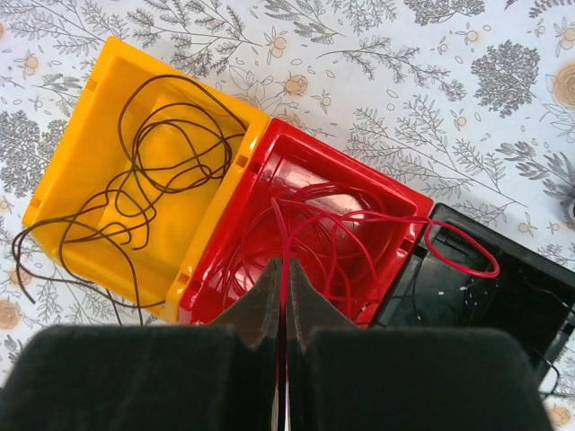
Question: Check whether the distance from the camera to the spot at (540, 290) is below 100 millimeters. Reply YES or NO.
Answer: NO

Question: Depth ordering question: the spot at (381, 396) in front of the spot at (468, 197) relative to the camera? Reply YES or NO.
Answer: YES

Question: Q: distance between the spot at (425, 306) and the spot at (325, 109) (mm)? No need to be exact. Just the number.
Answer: 192

